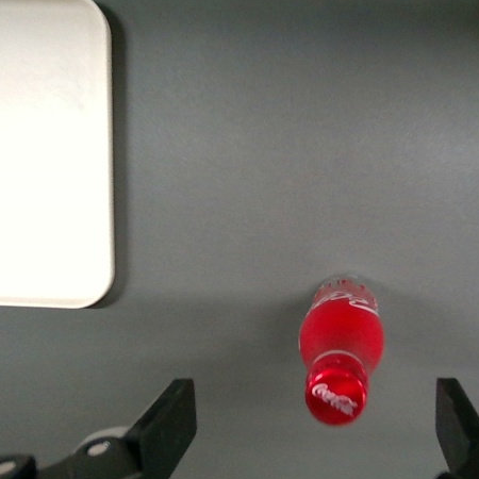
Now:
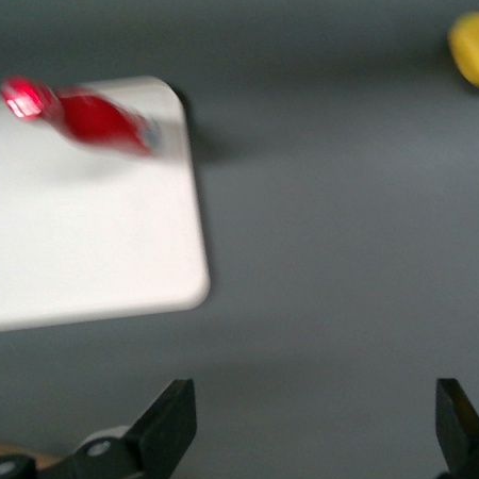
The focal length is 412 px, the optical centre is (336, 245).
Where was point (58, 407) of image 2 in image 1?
out of view
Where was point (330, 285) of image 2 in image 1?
[283, 315]
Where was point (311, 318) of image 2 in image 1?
[251, 358]
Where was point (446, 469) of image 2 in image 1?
on the gripper
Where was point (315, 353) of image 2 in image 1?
[250, 408]
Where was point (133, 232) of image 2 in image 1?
[20, 202]
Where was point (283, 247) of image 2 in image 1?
[225, 252]
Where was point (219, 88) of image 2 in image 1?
[165, 18]
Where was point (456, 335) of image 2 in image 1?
hidden
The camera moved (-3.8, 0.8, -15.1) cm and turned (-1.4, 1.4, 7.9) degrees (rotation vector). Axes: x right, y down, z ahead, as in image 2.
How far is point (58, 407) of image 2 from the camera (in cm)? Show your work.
Same point in image 1: out of view, so can't triangulate
Depth by eye ≈ 51.2 cm
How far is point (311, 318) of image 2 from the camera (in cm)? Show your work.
Same point in image 1: (251, 358)
Lens distortion: small
Corrected for the turn = (251, 358) rotated by (1.4, -1.4, -7.9) degrees = (257, 359)
Parallax in x = 257 − 311 = -54 px
Pixels from centre = 257 − 336 = -79 px
Depth = (focal length × move right − pixels from centre × move ahead) ÷ parallax = (412 × (-3.8) − (-79) × (-15.1)) ÷ (-54) = (-1565.6 − 1192.9) ÷ (-54) = -2758.5 ÷ (-54) = 51.1 cm
